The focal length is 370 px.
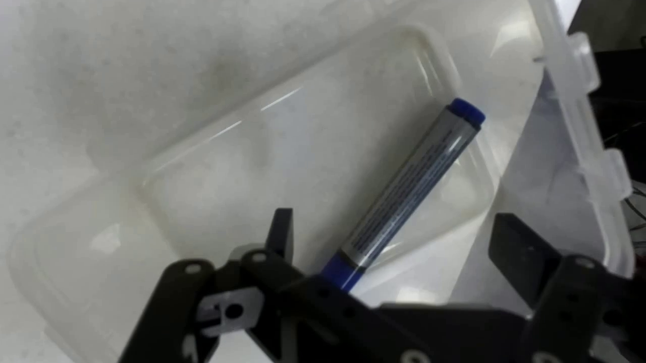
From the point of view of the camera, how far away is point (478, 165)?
0.19 metres

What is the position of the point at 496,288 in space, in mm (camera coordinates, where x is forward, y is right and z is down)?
(212, 98, 60)

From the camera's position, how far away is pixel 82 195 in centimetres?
18.0

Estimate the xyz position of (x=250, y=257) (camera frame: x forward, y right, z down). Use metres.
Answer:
(0.114, -0.023, 0.023)

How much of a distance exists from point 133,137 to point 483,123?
168 millimetres

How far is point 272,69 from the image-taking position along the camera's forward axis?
0.554 feet

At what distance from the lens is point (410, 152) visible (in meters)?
0.18

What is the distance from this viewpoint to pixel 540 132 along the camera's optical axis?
18.7cm

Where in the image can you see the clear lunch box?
[580, 125]

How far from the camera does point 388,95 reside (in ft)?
0.58

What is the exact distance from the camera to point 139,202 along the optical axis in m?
0.18

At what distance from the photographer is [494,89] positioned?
17.9 cm

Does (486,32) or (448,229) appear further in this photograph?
(448,229)

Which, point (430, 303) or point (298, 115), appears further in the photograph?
point (430, 303)

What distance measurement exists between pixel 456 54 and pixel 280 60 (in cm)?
8.2

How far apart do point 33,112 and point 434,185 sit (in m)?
0.19

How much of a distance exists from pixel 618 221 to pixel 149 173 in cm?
19.1

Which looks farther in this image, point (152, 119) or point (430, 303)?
point (430, 303)
